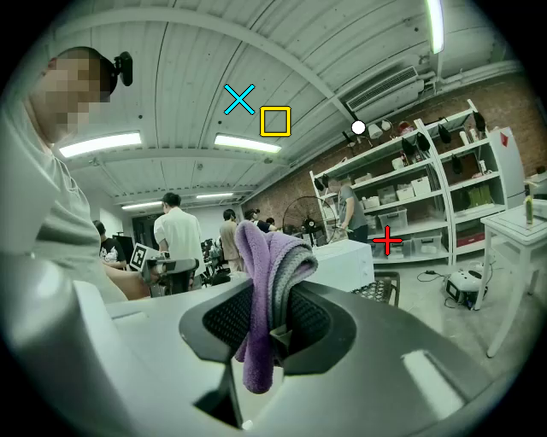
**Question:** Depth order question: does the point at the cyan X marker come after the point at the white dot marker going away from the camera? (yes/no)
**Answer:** No

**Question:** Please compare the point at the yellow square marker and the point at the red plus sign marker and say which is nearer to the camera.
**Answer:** The point at the red plus sign marker

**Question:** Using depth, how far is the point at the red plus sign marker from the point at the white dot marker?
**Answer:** 2.05 m

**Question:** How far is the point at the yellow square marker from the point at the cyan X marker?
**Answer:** 0.75 m

